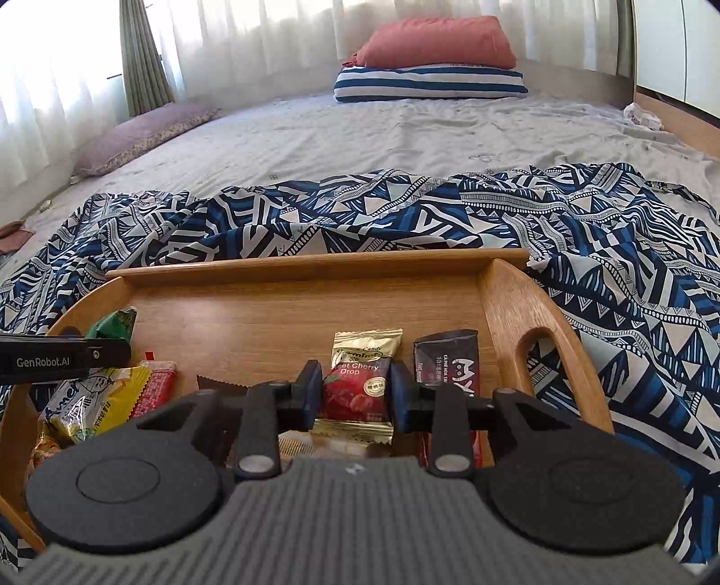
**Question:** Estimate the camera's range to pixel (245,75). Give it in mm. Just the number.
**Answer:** 1254

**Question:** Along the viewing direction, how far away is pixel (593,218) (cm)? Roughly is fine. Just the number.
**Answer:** 29

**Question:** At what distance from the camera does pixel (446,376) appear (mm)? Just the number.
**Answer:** 157

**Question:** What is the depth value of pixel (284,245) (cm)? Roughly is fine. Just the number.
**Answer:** 28

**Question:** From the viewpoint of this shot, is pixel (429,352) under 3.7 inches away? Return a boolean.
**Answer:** false

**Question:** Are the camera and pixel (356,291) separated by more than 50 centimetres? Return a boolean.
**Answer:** false

